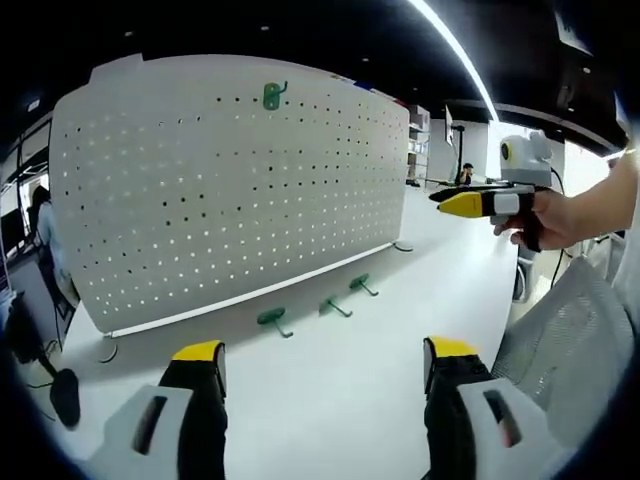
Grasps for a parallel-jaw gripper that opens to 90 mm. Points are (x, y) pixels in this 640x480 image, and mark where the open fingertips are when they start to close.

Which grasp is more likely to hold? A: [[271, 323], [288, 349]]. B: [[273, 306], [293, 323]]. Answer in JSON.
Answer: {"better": "B", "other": "misses"}

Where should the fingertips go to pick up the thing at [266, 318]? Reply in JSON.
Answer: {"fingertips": [[264, 308], [278, 330]]}

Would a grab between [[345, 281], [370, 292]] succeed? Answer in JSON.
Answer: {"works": true}

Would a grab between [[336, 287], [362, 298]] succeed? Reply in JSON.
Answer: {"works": false, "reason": "misses"}

